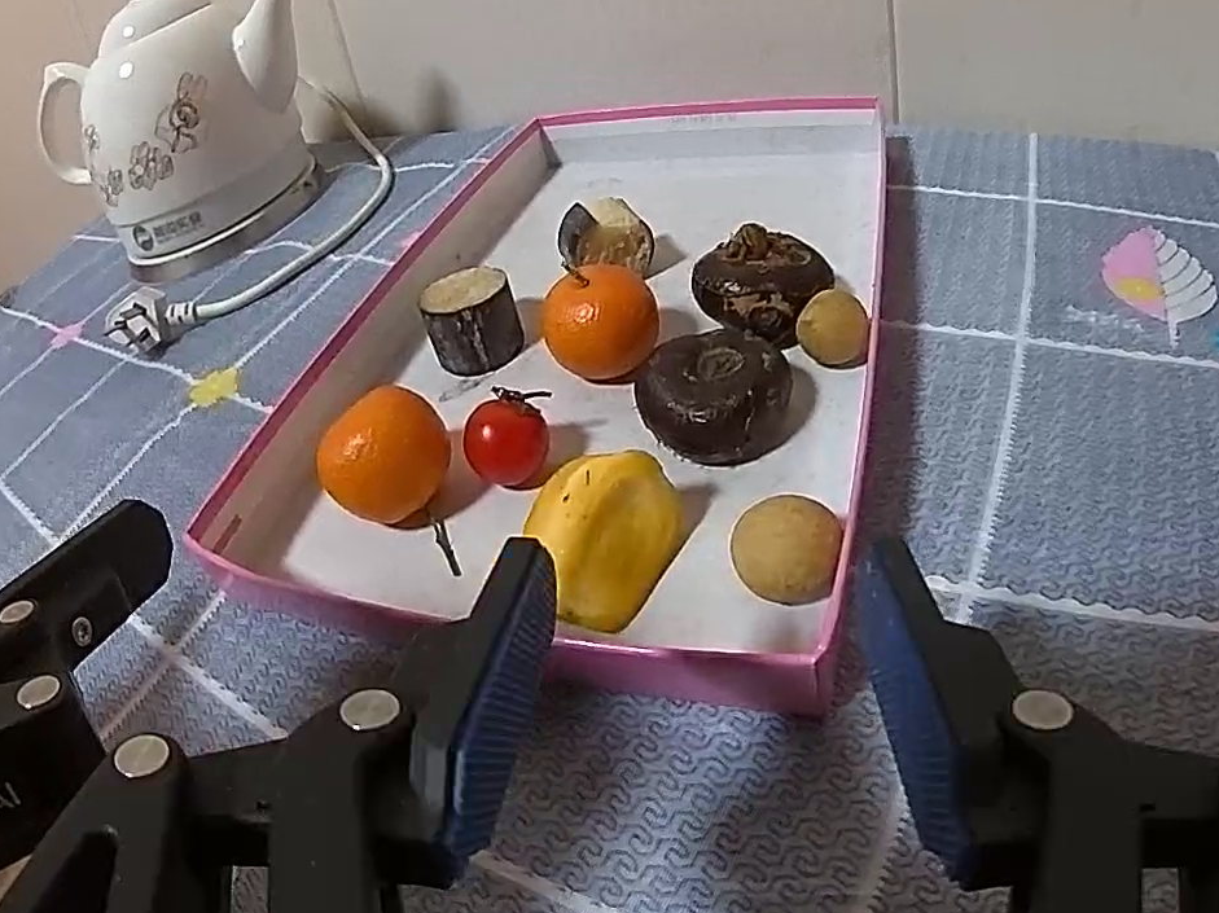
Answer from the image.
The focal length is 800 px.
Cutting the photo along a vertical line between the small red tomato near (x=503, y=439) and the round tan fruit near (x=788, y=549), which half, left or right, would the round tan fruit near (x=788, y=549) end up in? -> right
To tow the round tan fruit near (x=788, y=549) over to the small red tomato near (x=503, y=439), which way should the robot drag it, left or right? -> left
